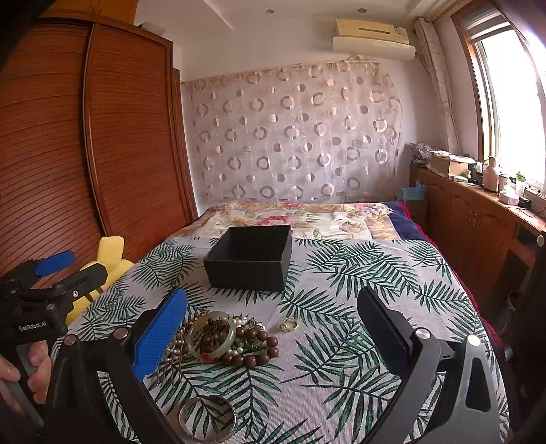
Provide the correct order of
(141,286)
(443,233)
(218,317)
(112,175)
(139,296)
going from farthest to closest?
(443,233)
(112,175)
(141,286)
(139,296)
(218,317)

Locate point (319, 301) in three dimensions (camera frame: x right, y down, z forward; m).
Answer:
(0.070, 0.103, 0.290)

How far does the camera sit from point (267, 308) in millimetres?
290

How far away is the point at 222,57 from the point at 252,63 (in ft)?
1.25

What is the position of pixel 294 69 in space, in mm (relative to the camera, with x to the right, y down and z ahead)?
(229, -1644, 1677)

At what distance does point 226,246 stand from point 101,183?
814 millimetres

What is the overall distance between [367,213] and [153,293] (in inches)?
52.01

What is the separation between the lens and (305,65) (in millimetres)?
1637

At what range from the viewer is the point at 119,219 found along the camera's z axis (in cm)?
85.8

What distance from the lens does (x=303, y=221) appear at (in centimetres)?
131.2

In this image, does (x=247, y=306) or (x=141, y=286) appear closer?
(x=247, y=306)

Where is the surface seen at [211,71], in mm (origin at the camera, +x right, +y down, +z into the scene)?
(-685, -1803, 1809)

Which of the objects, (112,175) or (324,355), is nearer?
(324,355)

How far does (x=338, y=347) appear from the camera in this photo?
0.696 ft

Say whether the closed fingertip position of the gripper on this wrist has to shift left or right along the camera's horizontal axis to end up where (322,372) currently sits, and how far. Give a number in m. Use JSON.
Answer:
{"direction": "right", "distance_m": 0.054}

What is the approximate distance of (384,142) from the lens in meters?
1.80

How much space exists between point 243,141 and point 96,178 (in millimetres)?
1659

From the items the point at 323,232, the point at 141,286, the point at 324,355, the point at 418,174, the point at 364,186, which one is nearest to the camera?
the point at 324,355

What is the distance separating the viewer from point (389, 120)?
1691mm

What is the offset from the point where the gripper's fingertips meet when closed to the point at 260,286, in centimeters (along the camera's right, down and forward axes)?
(-1.9, 5.1, 19.2)

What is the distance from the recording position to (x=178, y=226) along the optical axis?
4.516 ft

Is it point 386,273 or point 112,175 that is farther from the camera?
point 112,175

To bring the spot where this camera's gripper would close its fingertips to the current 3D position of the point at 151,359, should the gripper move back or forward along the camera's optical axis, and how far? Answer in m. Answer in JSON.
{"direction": "back", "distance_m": 0.065}

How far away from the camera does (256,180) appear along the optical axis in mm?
2260

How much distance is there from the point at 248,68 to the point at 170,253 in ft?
7.23

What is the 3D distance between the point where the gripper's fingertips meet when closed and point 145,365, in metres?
0.09
